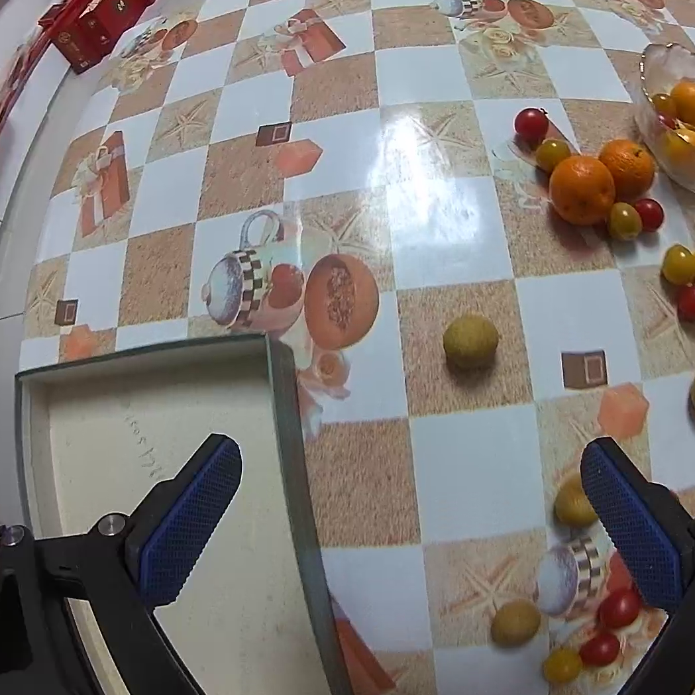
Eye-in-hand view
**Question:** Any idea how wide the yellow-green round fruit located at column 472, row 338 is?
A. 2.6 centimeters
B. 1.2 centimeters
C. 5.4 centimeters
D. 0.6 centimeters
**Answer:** A. 2.6 centimeters

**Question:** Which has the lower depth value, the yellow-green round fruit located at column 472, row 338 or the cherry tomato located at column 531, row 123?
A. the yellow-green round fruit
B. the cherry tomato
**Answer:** A. the yellow-green round fruit

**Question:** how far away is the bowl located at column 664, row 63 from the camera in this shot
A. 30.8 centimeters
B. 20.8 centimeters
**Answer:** B. 20.8 centimeters

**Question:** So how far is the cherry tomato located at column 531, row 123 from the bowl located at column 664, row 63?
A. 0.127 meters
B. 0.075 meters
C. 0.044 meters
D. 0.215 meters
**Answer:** A. 0.127 meters

